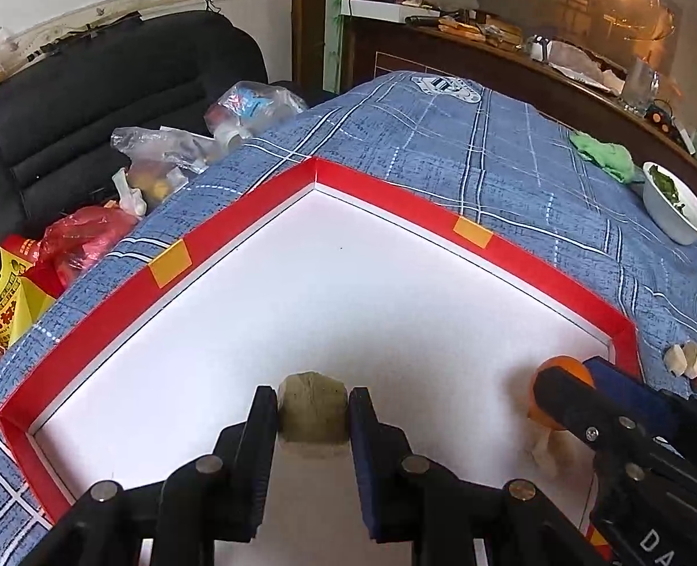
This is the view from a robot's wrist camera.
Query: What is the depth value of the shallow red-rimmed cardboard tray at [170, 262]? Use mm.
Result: 166
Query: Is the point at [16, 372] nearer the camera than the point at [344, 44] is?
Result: yes
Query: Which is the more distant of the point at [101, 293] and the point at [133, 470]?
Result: point at [101, 293]
